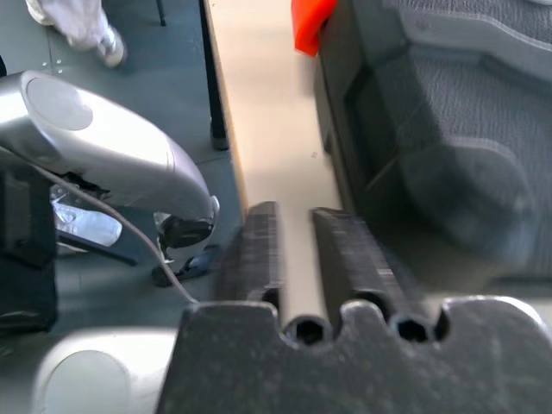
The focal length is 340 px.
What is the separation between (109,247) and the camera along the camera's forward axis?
0.899 meters

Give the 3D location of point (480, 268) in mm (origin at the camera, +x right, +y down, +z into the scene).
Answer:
(56, 17, 91)

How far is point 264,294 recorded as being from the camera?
0.069m

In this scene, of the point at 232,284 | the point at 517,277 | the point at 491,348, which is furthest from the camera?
the point at 517,277

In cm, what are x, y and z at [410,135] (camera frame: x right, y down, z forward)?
(3.7, -1.9, 9.2)

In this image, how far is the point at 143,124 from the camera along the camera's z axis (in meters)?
0.373

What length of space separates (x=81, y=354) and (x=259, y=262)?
232mm

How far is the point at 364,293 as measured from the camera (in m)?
0.067

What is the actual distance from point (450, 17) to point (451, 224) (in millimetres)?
69

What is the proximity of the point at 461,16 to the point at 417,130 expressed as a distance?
0.050 m

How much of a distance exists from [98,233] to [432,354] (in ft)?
3.188

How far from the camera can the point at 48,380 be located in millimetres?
223

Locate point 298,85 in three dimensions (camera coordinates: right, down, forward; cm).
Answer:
(1.4, -6.0, 17.0)

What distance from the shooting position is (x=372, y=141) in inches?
4.01

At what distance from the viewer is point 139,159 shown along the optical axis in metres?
0.357

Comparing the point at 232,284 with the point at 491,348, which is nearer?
the point at 491,348

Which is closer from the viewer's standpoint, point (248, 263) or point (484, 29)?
point (248, 263)

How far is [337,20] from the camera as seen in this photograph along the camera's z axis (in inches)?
4.93

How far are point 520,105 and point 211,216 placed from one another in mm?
511

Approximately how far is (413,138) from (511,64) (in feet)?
0.173

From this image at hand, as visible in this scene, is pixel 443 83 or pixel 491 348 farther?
pixel 443 83

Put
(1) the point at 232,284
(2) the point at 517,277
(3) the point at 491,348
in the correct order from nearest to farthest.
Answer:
(3) the point at 491,348 < (1) the point at 232,284 < (2) the point at 517,277

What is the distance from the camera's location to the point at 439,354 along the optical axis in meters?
0.049
